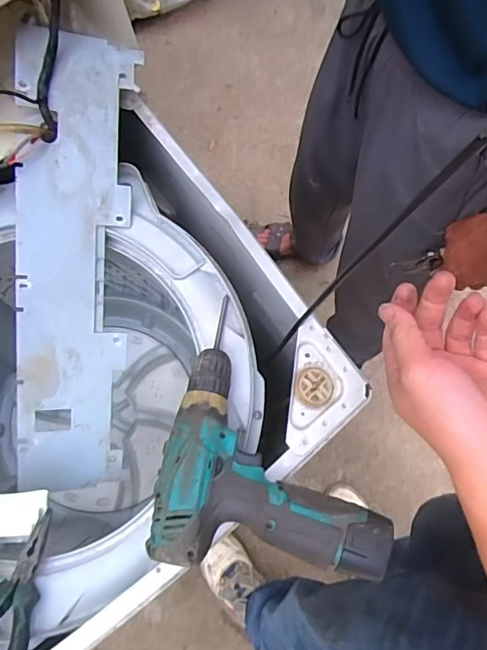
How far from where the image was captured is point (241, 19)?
1.66 metres

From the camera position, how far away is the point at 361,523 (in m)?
0.39

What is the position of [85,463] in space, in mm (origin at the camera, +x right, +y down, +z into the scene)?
(-186, 163, 566)

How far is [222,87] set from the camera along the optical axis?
1.54 m

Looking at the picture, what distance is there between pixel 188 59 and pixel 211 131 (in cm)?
29.2

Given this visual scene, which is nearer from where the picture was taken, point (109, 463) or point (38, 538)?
point (38, 538)

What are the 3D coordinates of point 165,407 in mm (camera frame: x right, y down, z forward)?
(-145, 152, 889)

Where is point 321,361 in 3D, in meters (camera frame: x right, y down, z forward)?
(0.078, 0.036, 0.483)

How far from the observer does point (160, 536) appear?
0.39 m

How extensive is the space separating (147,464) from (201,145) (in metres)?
0.99

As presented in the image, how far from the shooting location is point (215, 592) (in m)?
1.06

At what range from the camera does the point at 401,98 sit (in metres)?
0.51

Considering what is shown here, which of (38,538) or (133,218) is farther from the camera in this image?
(133,218)

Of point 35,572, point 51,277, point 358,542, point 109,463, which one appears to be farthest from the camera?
point 109,463

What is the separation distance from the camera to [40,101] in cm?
47.9

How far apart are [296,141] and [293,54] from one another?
333mm

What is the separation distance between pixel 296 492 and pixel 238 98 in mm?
1421

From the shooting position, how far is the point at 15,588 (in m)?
0.42

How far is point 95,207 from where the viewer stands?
0.52 m

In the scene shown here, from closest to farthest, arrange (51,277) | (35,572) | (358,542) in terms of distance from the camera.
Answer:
(358,542) < (35,572) < (51,277)

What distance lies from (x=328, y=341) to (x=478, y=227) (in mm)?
245

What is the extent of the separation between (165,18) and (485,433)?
5.722ft

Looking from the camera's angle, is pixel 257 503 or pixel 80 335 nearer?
pixel 257 503
